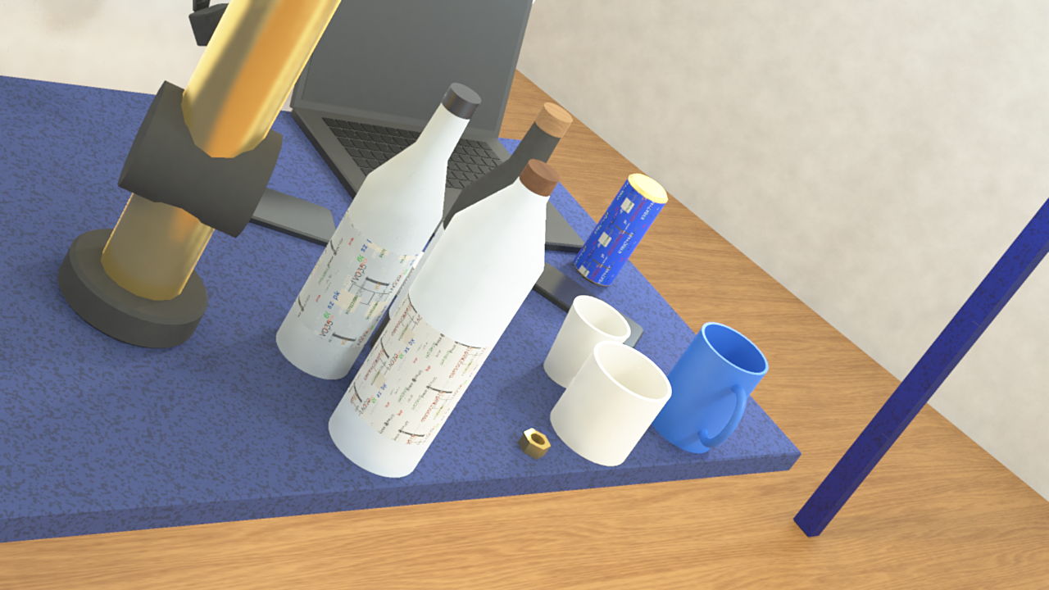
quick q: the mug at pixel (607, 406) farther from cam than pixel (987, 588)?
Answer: no
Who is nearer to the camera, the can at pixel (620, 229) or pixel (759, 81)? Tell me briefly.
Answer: Should be the can at pixel (620, 229).
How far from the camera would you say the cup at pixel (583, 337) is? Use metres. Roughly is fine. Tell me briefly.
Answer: Roughly 1.8 metres.
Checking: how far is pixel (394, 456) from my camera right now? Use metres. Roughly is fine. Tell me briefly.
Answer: That's 1.5 metres.
